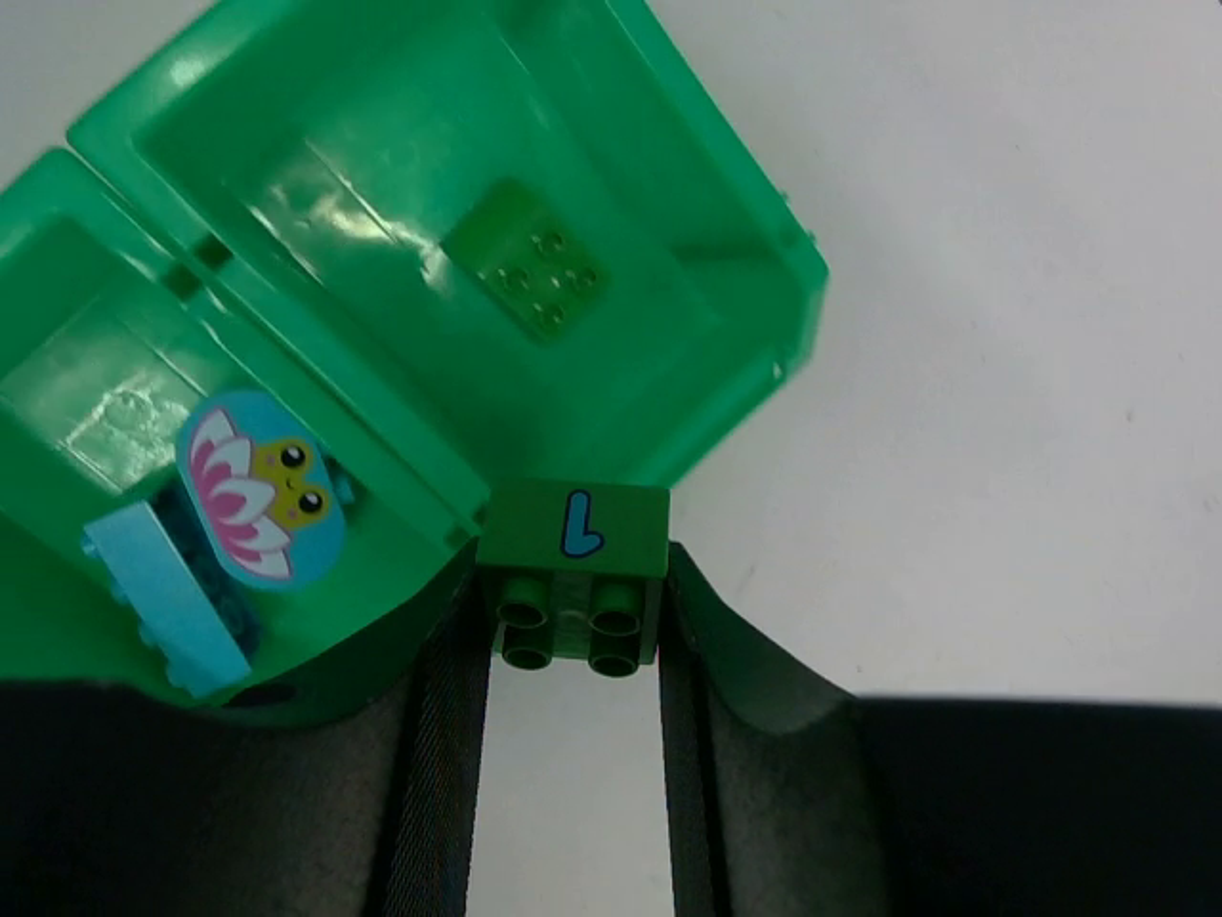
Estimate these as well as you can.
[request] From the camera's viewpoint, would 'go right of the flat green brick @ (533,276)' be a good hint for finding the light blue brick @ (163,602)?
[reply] no
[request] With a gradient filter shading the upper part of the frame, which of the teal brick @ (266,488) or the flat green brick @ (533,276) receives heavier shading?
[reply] the flat green brick
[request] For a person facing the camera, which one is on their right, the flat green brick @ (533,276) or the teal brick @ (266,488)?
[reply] the teal brick
